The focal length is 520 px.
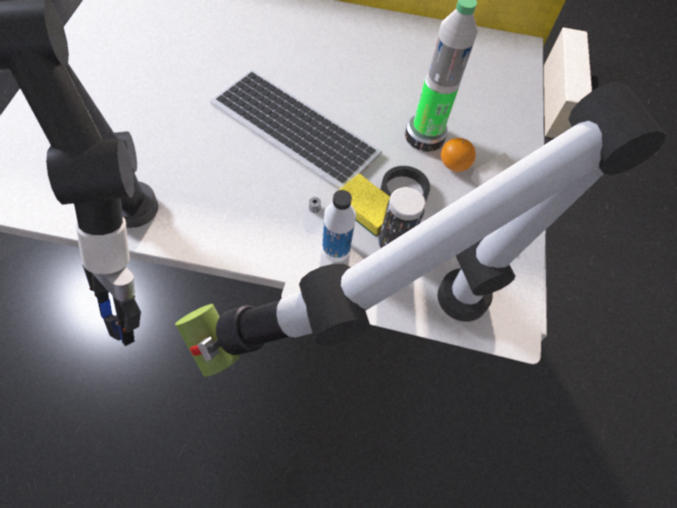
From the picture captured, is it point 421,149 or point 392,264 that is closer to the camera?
point 392,264

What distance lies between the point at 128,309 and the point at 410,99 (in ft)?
2.55

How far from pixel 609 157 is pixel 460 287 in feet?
1.15

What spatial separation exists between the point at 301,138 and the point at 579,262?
50.38 inches

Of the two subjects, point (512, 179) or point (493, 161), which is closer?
point (512, 179)

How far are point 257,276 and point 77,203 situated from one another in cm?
38.3

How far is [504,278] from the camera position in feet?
2.57

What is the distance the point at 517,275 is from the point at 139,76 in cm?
89.3

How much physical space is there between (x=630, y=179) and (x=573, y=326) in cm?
74.5

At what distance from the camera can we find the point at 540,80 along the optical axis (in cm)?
122.3

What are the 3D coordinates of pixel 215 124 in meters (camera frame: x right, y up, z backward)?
(-0.256, 0.270, -1.089)

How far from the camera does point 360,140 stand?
1.07m

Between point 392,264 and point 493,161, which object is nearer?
point 392,264

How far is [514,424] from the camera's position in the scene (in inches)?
62.36

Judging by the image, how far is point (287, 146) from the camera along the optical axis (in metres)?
1.05

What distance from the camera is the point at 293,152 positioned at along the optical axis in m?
1.05

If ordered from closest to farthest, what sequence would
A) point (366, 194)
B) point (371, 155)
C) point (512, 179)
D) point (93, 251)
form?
point (512, 179)
point (93, 251)
point (366, 194)
point (371, 155)

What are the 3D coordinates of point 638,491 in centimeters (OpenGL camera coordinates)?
(86.6, -68.5, -151.2)

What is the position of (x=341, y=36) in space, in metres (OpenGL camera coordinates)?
(0.007, 0.520, -1.253)

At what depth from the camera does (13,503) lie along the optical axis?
1.39 metres

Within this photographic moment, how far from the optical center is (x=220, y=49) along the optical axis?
3.947ft

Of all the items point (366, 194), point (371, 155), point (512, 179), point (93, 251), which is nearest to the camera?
point (512, 179)

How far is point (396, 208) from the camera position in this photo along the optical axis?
2.775ft
